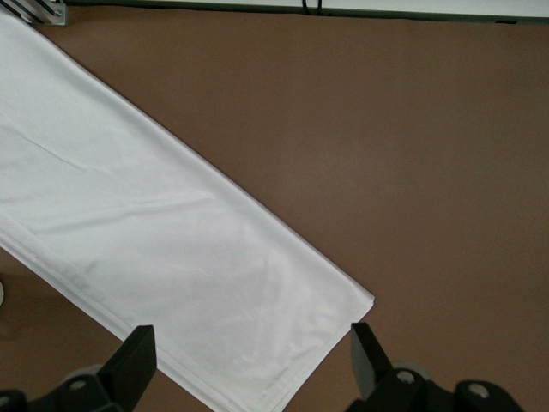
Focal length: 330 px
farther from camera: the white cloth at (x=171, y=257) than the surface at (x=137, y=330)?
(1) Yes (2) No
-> 1
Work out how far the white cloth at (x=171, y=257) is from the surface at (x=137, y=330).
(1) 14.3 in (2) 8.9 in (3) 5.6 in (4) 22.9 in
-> 1
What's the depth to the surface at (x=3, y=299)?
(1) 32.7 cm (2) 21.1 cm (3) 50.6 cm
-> 3
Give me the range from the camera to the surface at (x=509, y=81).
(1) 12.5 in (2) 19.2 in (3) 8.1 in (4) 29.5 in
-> 2
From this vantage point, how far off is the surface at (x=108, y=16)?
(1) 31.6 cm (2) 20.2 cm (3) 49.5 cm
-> 3
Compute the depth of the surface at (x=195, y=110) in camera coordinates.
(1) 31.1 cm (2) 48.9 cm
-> 2
